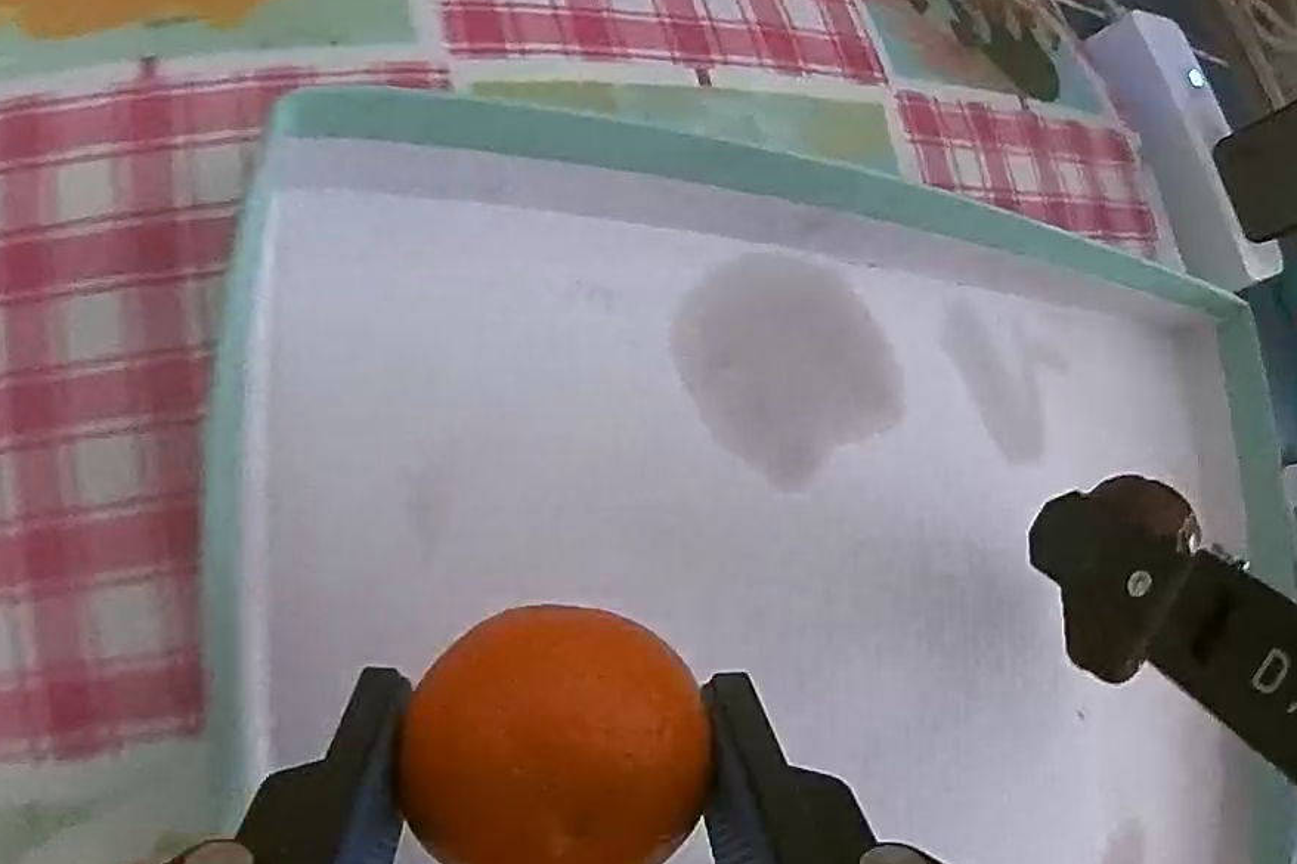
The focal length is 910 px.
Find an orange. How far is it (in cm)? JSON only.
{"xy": [557, 739], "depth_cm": 9.5}
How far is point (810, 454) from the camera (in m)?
0.19
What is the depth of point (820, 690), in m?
0.18
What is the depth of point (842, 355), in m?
0.20
